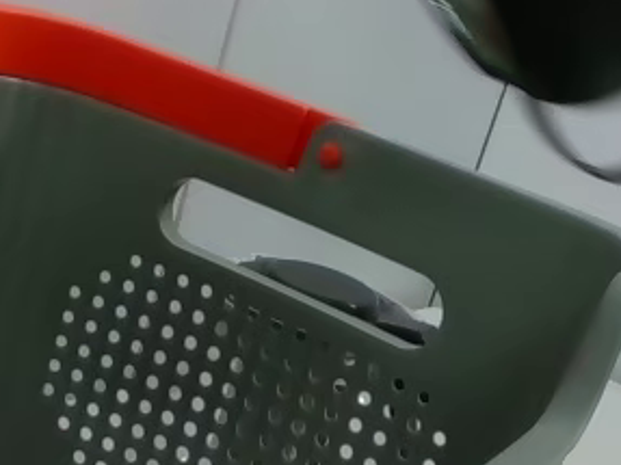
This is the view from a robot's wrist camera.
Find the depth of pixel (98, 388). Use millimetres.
489 millimetres

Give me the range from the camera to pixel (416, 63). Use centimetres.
84.4 centimetres

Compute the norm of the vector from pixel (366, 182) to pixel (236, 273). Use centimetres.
6.1 centimetres

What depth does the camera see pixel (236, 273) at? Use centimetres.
46.8 centimetres

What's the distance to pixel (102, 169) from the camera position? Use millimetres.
480 millimetres

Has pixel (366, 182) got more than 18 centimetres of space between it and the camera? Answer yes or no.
Yes

